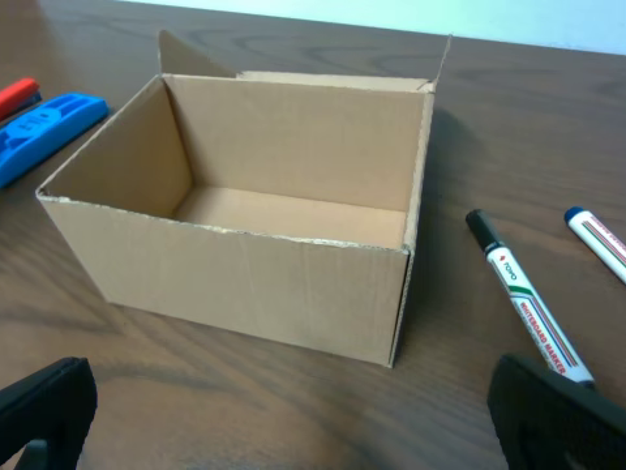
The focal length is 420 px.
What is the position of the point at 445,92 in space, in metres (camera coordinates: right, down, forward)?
(0.139, -0.151, 0.453)

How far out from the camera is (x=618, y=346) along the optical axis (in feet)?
0.803

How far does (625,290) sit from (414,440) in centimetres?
16.7

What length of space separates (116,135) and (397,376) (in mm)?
222

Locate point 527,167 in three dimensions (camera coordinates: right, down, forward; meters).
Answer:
(0.177, -0.056, 0.359)

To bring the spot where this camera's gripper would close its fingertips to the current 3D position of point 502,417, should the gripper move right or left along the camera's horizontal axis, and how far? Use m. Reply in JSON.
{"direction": "right", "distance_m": 0.046}

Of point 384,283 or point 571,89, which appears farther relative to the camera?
point 571,89

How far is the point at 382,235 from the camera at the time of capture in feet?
1.011

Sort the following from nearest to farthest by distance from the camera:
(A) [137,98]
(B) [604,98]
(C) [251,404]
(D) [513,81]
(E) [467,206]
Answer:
(C) [251,404] < (A) [137,98] < (E) [467,206] < (B) [604,98] < (D) [513,81]

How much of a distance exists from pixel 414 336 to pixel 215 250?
0.425ft

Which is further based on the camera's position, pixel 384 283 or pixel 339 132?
pixel 339 132

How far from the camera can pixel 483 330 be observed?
10.03 inches

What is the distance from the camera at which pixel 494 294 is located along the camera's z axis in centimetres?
27.2

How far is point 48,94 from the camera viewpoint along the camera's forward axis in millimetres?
503

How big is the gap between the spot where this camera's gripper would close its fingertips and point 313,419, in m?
0.141

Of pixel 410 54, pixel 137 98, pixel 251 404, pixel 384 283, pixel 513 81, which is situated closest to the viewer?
pixel 384 283

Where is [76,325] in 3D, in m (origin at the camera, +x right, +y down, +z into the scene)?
(-0.154, 0.059, 0.265)

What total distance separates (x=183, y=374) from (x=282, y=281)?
0.090 m

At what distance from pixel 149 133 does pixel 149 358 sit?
0.153 metres

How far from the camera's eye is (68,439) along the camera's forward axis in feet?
0.277

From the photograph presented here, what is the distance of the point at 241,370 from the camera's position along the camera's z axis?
0.791 feet

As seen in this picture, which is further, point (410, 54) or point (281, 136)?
point (410, 54)

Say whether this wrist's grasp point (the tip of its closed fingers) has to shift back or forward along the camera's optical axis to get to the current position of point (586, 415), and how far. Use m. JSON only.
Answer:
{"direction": "back", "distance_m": 0.025}

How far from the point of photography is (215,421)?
8.71 inches

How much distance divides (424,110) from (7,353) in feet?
0.971

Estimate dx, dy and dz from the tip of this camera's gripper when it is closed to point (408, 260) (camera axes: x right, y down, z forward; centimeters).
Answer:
(4.5, -2.4, 8.1)

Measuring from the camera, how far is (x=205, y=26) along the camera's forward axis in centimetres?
62.9
